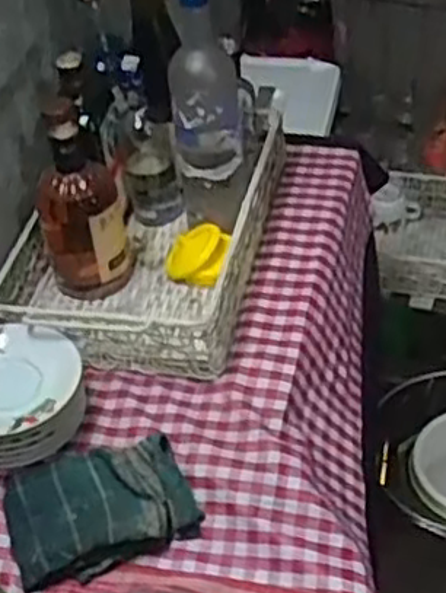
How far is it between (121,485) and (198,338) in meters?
0.169

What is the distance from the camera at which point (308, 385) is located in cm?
97.2

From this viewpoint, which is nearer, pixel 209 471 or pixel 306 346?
pixel 209 471

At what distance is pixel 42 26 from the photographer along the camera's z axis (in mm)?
1058

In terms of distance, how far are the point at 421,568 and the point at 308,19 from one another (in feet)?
3.700

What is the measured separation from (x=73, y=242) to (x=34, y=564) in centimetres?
37.5

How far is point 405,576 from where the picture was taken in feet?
5.464

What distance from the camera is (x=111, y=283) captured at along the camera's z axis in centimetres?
104.8

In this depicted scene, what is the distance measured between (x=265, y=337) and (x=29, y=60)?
0.413m

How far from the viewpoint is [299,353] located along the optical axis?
969 millimetres

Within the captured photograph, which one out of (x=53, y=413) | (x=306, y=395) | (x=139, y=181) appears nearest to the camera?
(x=53, y=413)

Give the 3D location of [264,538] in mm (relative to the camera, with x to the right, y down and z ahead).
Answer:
(39, 226, 821)

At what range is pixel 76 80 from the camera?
1.045 m

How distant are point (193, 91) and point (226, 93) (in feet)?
0.155

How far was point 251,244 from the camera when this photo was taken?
3.509 ft

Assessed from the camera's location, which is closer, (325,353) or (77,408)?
(77,408)

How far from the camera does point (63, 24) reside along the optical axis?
1.071 meters

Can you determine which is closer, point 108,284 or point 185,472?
point 185,472

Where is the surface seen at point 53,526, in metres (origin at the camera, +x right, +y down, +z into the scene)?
(-0.160, 0.217, 0.827)

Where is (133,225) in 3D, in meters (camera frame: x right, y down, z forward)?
(-0.113, -0.089, 1.141)

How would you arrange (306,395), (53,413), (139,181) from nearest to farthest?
(53,413)
(306,395)
(139,181)

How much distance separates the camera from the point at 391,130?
6.395 ft

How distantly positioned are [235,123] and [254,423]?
13.53 inches
